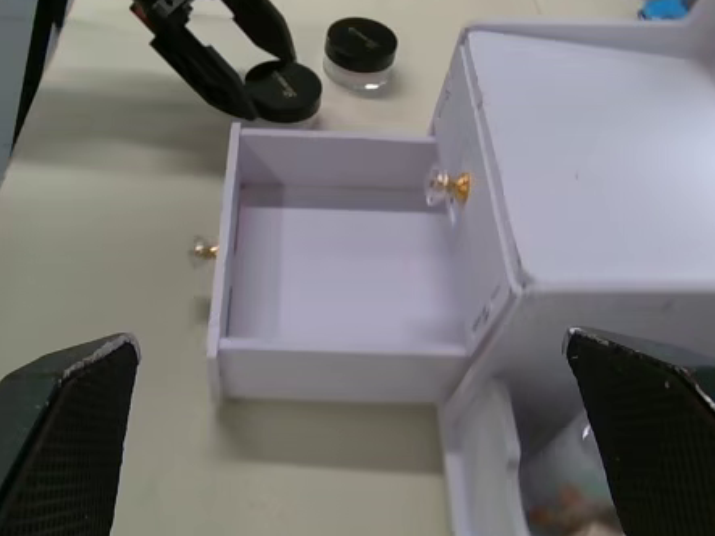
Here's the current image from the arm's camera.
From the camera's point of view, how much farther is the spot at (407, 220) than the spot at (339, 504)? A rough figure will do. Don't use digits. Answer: Eighty-eight millimetres.
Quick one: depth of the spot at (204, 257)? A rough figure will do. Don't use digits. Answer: Three hundred twenty-three millimetres.
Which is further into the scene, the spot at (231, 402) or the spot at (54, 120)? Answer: The spot at (54, 120).
